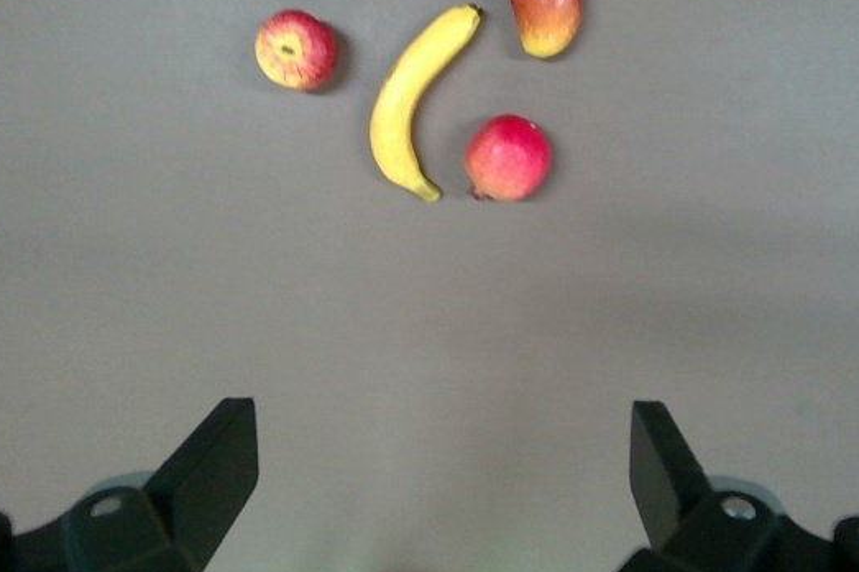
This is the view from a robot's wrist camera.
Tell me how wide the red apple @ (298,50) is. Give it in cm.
7.2cm
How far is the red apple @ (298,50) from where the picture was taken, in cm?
56.6cm
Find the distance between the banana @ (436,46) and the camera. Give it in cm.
58.6cm
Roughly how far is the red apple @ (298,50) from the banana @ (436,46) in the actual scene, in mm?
123mm
